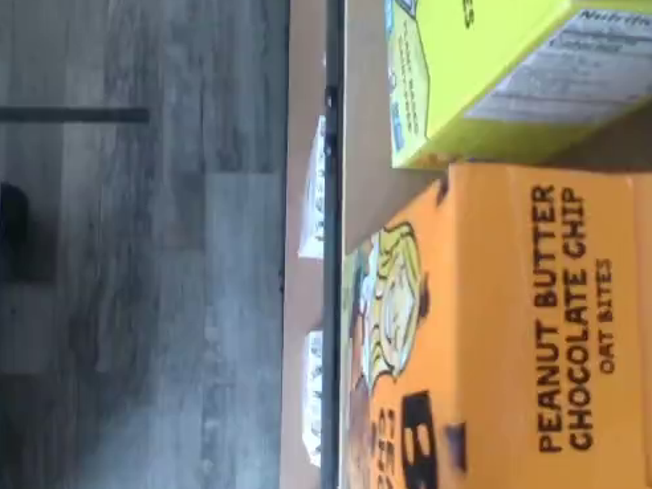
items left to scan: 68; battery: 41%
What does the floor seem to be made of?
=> It looks like grey wood or wood-effect planks.
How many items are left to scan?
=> There are 68 items left to scan.
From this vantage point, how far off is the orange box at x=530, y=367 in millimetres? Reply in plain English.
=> 137 mm.
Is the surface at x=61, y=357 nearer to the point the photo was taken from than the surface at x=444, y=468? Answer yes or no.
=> No
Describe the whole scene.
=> An orange box and a yellow-green box sit on a brown surface on the right, next to a dark strip along the shelf edge. White labels or packets are visible just past the strip. The left side shows a grey plank floor with a thin dark bar over it.
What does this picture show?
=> It shows colourful food boxes on a shelf, seen from a tilted angle, with a grey plank floor beside them.
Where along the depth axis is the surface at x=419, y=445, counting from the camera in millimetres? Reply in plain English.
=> About 153 mm.
